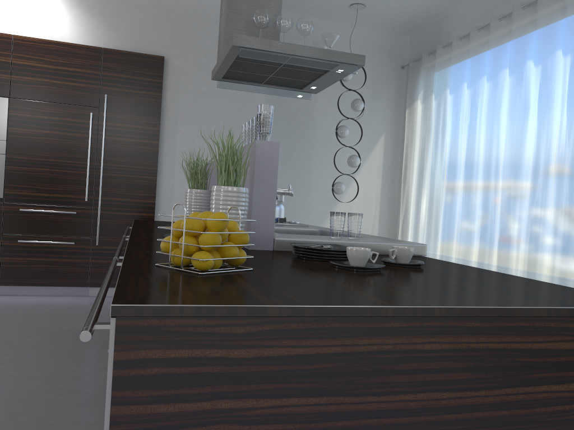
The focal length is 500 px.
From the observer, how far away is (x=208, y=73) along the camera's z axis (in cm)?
530

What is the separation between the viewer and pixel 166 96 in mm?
5189

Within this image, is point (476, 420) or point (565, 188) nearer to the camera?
point (476, 420)

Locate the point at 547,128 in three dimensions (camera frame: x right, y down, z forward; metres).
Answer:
(2.29, -0.76, 4.37)

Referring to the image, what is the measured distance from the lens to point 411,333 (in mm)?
1008

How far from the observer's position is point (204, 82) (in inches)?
209

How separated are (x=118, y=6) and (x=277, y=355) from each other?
502 centimetres

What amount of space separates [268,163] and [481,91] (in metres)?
4.05

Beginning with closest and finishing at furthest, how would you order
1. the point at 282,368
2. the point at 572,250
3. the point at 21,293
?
1. the point at 282,368
2. the point at 572,250
3. the point at 21,293

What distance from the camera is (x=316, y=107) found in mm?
6571

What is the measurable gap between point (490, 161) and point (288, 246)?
369cm

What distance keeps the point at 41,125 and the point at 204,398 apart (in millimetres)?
4662

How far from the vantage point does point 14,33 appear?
4.77 metres

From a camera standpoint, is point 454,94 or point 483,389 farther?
point 454,94

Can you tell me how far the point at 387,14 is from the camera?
6.18 metres

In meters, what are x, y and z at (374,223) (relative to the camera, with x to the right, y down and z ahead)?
(1.20, 0.12, 6.87)

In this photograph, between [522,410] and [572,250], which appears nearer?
[522,410]

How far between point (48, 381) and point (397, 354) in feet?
7.80

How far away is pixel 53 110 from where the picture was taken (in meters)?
4.84

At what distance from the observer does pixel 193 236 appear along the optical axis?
1.31 metres

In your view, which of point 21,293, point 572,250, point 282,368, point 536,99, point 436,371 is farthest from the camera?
point 21,293

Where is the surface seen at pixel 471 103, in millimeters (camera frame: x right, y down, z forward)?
(1989, -1198, 5354)

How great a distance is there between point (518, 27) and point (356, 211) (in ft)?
9.75
